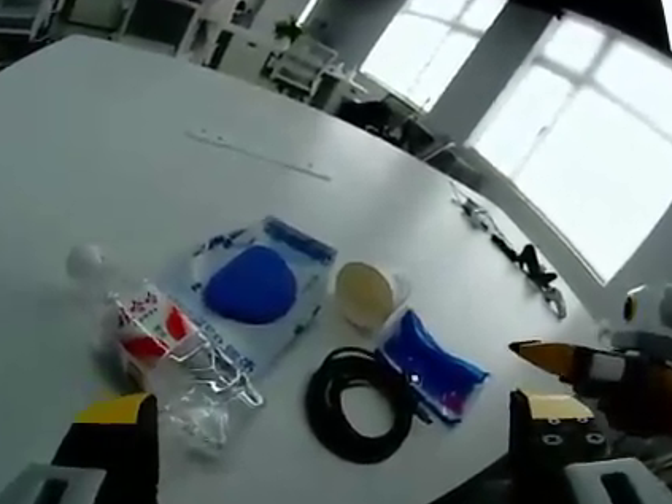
How far away does pixel (x=323, y=153) sit from the point where this was shot?
=> 31.0 in
Is pixel (x=390, y=72) further away from the camera than pixel (x=366, y=215)? Answer yes or no.
=> yes
ok so pixel (x=458, y=422) and pixel (x=583, y=186), which one is further away from the camera in this shot
=> pixel (x=583, y=186)
Need depth of pixel (x=556, y=131) from the camera.
=> 83.4 in
Compute the depth of pixel (x=129, y=299) in camera coordinates.
=> 7.1 in
dist pixel (x=583, y=186) to pixel (x=129, y=299)?
=> 104.7 in
